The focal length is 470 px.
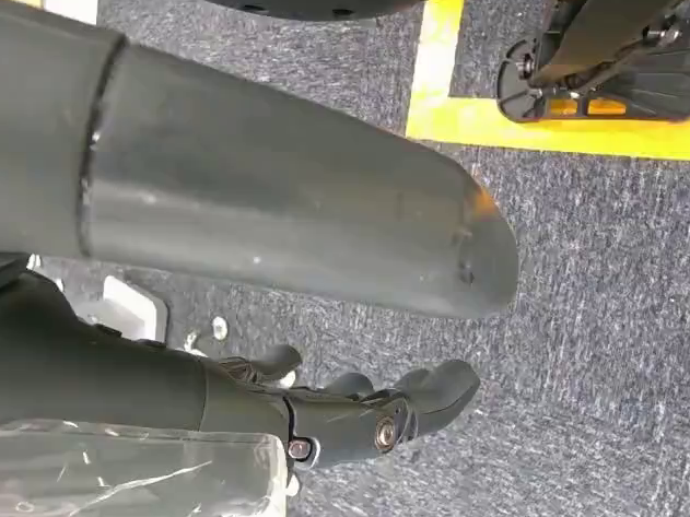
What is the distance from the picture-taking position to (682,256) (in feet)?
1.629

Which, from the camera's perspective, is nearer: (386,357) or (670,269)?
(670,269)

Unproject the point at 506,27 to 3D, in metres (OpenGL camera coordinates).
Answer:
(0.209, 0.299, -0.607)

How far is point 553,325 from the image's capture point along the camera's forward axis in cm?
58.6

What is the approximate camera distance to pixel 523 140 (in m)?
0.596

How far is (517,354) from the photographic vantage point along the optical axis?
0.616 metres

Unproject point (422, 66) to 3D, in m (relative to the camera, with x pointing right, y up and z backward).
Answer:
(0.113, 0.280, -0.686)

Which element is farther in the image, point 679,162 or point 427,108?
point 427,108

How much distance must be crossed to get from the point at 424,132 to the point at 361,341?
0.346 m

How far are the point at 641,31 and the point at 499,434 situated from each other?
51.2 cm

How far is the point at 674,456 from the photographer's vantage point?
51.4 centimetres

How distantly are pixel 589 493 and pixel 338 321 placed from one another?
0.434 metres

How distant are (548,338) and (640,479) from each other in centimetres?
18.4

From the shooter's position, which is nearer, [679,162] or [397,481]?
[679,162]

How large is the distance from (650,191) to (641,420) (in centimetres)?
25.9

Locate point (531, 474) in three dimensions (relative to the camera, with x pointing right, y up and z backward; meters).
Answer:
(0.246, -0.285, -0.614)

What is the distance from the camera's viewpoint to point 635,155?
0.518 metres

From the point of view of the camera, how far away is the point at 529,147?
0.591 meters

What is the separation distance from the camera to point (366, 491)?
793 mm

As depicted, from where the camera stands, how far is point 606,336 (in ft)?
1.801

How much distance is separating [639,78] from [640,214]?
0.479 ft
